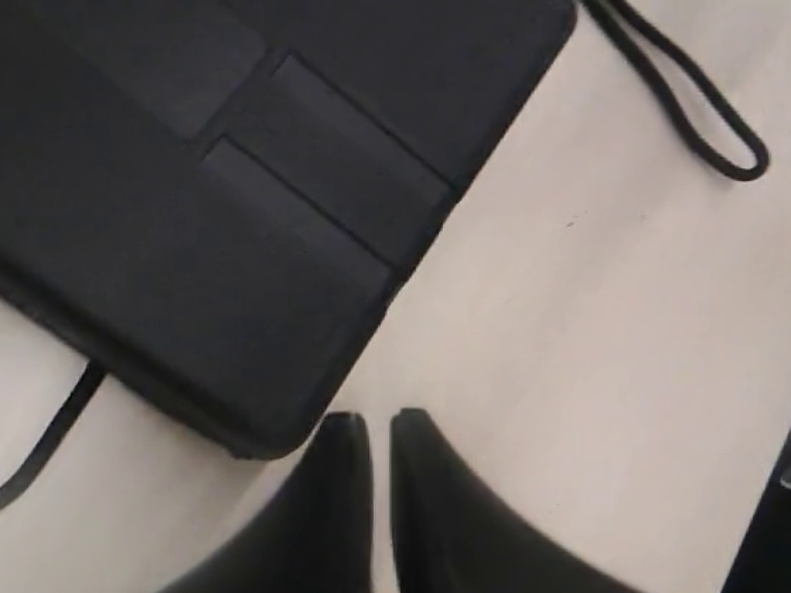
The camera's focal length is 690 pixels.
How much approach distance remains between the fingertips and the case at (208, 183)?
~11.0 centimetres.
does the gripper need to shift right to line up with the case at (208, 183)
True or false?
False.
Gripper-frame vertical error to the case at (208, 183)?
3.3 centimetres up.
